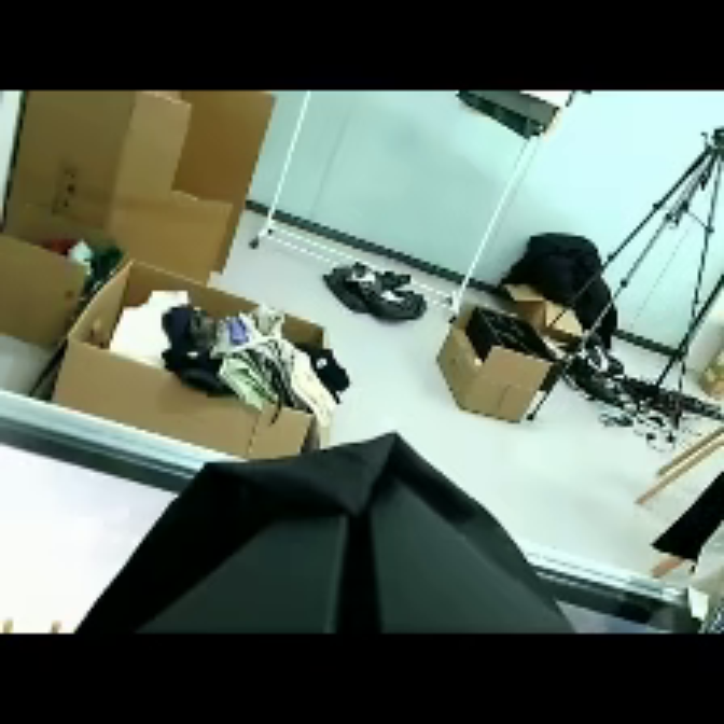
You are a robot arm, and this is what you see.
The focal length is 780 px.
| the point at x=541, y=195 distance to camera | 9 ft |
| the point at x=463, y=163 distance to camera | 8 ft |
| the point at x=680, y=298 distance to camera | 9 ft |
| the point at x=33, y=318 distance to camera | 5 ft |
